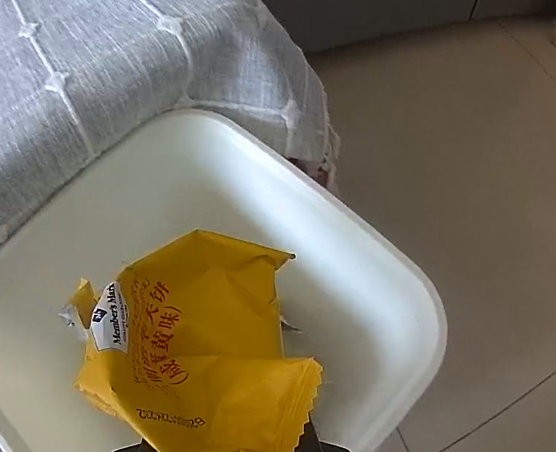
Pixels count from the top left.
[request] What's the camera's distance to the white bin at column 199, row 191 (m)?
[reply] 0.304 meters
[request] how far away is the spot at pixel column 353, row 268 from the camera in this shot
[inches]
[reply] 10.7 inches
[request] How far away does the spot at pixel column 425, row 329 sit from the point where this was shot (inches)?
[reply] 9.1 inches
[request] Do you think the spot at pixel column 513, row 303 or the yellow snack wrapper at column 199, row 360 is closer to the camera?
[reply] The yellow snack wrapper at column 199, row 360
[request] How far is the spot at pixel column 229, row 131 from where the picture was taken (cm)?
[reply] 27.0 centimeters
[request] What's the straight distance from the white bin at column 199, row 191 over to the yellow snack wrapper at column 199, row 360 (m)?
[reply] 0.202 meters
